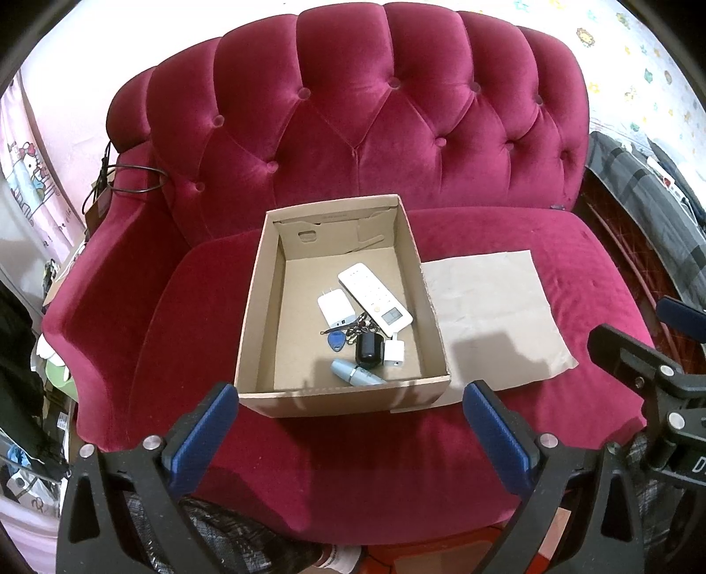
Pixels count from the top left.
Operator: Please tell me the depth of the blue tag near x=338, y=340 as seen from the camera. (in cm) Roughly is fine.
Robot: 39 centimeters.
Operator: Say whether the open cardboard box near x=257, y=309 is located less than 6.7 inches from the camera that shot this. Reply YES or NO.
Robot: NO.
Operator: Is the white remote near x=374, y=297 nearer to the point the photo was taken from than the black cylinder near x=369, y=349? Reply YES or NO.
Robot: NO.
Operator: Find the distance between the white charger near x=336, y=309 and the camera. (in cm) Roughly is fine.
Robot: 40 centimeters.
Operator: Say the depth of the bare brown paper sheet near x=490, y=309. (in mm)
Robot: 395 millimeters.
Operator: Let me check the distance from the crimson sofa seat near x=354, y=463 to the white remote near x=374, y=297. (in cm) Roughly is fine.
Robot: 24 centimeters.
